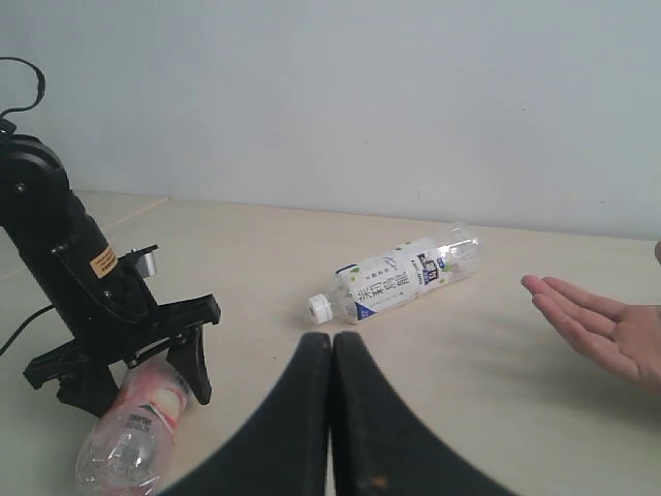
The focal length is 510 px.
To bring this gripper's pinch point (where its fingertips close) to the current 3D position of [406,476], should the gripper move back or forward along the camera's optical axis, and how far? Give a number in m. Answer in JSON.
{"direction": "back", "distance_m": 0.056}

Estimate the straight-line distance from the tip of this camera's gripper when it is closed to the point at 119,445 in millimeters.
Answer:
327

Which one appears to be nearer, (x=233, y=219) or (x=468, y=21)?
(x=468, y=21)

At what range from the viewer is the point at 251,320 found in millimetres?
614

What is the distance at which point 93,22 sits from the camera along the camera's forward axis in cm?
96.4

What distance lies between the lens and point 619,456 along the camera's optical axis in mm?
371

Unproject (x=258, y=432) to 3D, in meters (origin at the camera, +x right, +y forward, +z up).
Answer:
(-0.010, 0.076, -0.030)

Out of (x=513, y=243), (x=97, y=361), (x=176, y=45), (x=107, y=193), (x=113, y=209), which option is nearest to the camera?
(x=97, y=361)

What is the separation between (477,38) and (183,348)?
503mm

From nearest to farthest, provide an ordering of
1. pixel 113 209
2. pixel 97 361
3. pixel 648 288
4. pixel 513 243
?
pixel 97 361
pixel 648 288
pixel 513 243
pixel 113 209

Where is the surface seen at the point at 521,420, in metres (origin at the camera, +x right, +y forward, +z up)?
(0.156, 0.416, -0.156)

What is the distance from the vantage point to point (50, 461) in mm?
458

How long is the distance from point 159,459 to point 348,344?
327 mm

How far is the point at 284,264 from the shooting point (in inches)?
29.04

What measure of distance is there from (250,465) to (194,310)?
386 mm

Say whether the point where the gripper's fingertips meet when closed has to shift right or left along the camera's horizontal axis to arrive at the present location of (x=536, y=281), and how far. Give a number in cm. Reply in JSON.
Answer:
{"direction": "right", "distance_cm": 17.3}

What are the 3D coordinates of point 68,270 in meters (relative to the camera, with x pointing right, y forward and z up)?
(-0.190, 0.375, -0.031)

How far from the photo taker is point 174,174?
1.071m

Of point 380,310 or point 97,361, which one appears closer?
point 97,361

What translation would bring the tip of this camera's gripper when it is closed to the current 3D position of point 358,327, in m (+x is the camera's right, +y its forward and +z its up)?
(0.032, 0.445, -0.077)

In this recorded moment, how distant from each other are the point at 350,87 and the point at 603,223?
0.397m

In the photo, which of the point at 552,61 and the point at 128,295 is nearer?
the point at 128,295

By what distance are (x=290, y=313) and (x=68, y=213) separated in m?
0.306

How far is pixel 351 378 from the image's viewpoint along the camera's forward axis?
9.3cm

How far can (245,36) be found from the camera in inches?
31.99

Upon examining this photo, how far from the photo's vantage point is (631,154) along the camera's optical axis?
0.615 m

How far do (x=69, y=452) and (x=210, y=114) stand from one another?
62.3cm
